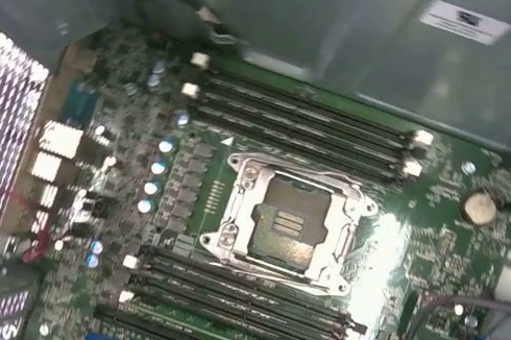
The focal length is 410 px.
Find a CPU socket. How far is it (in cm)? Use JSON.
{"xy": [291, 217], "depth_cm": 27.0}
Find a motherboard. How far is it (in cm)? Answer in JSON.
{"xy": [263, 219], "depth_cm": 26.9}
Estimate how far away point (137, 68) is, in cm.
27.5
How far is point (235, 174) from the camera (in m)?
0.272
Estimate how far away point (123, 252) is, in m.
0.273
